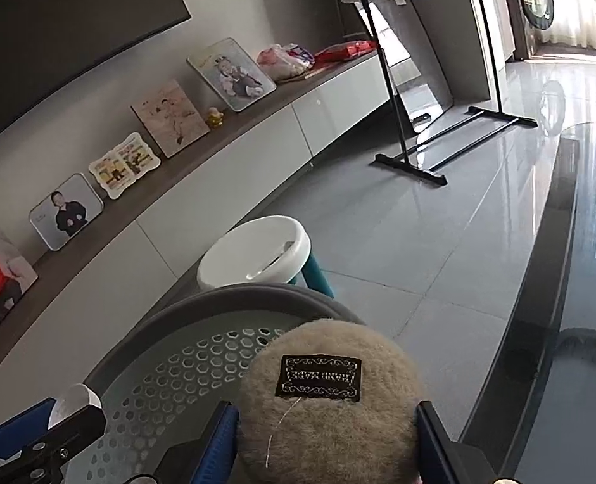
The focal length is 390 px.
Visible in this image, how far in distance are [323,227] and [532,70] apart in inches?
74.32

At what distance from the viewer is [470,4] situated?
134.2cm

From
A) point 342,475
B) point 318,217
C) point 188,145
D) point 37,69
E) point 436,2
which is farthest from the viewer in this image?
point 436,2

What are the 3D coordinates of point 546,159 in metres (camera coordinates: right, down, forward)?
(0.832, -0.328, 1.126)

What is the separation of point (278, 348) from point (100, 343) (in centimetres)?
77.3

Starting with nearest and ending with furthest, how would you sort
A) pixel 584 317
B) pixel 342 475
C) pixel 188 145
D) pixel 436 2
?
1. pixel 342 475
2. pixel 584 317
3. pixel 188 145
4. pixel 436 2

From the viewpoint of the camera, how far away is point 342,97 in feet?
3.931

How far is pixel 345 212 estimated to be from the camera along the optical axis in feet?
3.992

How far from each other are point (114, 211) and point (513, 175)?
1.147 metres

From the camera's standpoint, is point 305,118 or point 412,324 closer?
point 412,324

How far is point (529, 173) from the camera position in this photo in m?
1.086

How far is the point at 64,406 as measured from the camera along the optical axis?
190 mm

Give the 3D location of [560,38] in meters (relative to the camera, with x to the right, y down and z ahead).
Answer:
(1.909, -1.703, 2.187)

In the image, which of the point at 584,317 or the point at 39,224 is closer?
the point at 584,317

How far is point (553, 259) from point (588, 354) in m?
0.082

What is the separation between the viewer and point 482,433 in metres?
0.159

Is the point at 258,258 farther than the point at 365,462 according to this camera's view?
Yes

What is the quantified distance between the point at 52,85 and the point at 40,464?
98.3 cm

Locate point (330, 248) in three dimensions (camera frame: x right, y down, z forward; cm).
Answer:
(9.0, 1.7, 109.6)

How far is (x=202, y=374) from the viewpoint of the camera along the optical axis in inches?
12.59

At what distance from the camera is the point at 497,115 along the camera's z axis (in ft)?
4.761

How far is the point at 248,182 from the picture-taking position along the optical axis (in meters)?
1.001

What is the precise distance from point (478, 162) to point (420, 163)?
0.206 meters
